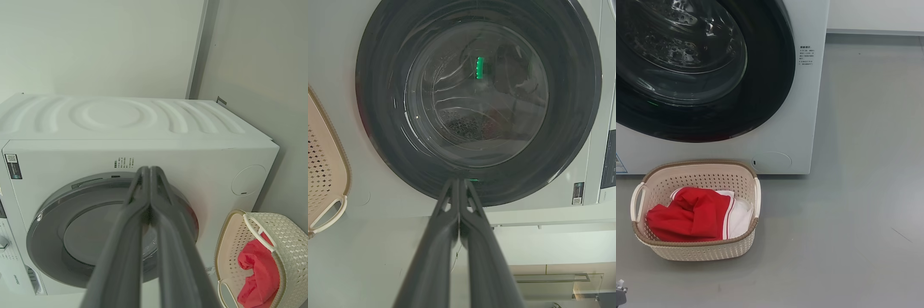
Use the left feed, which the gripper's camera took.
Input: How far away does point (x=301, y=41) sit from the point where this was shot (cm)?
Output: 40.6 cm
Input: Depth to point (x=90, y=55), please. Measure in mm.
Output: 815 mm
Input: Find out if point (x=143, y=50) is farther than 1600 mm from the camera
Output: nope
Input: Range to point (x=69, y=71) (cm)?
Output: 82.3 cm
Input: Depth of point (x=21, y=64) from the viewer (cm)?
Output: 76.9 cm
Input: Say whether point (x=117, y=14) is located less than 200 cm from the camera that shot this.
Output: yep
